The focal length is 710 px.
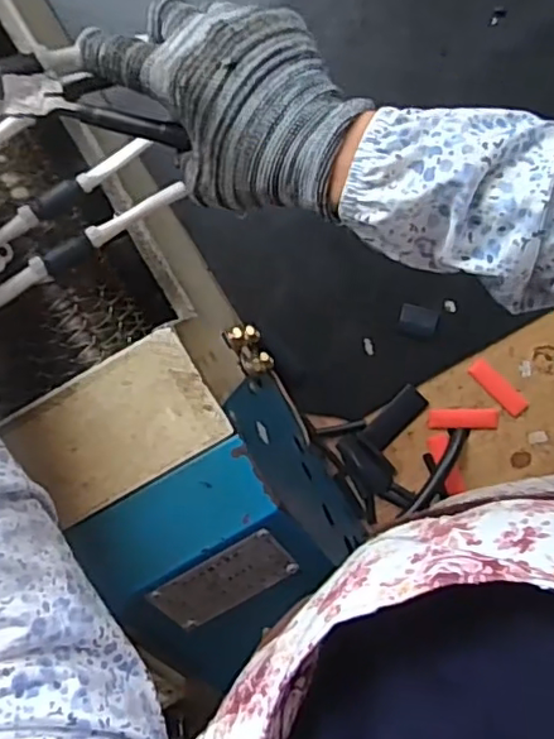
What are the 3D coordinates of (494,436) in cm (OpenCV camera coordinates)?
(19.8, 6.1, 62.7)

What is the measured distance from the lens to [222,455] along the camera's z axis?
0.40m

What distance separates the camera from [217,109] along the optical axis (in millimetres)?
327

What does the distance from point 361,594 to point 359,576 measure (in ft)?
0.06

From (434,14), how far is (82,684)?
548mm

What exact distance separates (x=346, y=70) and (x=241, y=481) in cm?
37.2

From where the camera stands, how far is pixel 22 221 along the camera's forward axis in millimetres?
420

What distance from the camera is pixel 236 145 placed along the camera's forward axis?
0.34 metres

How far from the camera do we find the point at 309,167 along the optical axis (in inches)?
13.15

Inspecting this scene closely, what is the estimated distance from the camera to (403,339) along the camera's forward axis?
0.62 meters

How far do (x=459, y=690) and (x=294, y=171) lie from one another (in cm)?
23.4

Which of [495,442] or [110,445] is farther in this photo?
[495,442]

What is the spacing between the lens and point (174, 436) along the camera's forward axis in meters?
0.40

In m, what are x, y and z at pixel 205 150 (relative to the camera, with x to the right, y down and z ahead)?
(-0.033, -0.104, 0.346)

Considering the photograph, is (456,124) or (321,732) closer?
(321,732)

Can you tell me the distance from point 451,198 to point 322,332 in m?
0.32

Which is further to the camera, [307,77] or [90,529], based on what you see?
[90,529]

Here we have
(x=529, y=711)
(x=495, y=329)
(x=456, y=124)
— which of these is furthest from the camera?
(x=495, y=329)

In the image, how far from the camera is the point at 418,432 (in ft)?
2.06

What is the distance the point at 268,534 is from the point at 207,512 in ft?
0.12

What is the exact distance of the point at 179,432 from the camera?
1.321ft

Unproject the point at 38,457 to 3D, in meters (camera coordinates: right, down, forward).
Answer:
(-0.133, 0.050, 0.410)

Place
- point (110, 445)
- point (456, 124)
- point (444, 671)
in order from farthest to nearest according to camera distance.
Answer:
point (110, 445)
point (456, 124)
point (444, 671)
